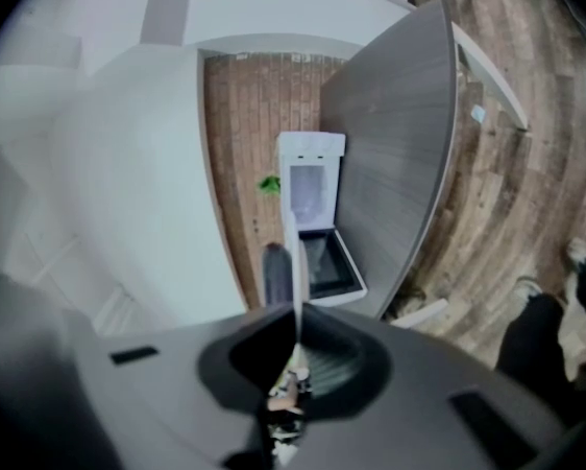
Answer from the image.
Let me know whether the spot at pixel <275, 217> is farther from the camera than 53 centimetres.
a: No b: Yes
b
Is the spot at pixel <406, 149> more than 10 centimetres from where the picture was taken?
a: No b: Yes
b
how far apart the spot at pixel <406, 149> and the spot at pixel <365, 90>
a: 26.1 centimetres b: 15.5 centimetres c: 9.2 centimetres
a
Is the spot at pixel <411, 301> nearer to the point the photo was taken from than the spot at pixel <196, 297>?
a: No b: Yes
b
